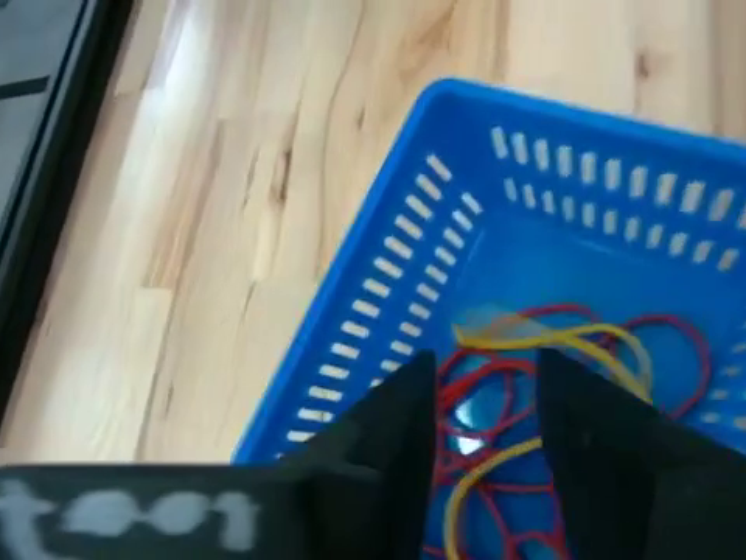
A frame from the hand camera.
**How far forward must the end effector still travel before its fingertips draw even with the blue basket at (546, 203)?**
71 mm.

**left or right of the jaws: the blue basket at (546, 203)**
Right.

